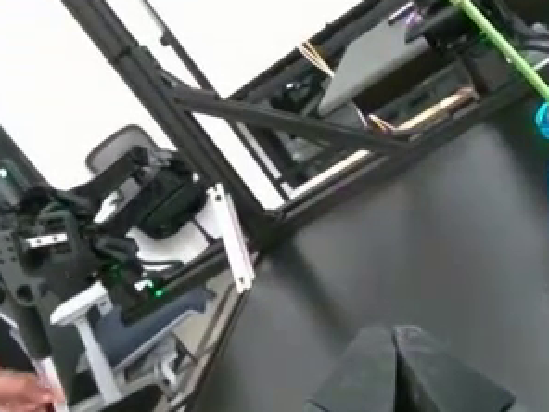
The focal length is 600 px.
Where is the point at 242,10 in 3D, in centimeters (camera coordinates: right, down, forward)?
(-16.0, -104.0, 332.5)

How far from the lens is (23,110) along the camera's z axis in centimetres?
285.0

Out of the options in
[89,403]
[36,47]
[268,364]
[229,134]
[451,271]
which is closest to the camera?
[451,271]

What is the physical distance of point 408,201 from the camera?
2.110ft

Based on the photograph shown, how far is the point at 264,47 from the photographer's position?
3.37 metres

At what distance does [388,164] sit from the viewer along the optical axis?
762 mm

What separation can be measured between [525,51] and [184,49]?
2.99m

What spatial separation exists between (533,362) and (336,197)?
49.3cm

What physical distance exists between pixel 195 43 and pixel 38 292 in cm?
289.9

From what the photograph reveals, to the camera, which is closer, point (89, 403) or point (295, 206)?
point (295, 206)

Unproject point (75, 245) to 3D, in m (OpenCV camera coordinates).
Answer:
(-0.245, 0.051, 0.778)

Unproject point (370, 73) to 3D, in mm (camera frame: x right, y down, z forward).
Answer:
(175, -238, 1091)

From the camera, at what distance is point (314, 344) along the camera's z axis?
500 mm

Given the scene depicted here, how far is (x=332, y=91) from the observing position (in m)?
1.16

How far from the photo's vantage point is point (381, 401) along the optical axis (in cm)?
7.1

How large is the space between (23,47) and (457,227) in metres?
2.73

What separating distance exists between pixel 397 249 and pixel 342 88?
2.117 ft

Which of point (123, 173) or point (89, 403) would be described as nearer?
point (123, 173)

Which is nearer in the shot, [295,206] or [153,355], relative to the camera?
[295,206]

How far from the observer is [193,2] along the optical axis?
338.6 cm

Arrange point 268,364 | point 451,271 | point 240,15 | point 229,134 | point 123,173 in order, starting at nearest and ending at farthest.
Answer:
point 451,271, point 268,364, point 229,134, point 123,173, point 240,15

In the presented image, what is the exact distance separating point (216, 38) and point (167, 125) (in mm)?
2767

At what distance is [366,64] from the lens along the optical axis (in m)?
1.17
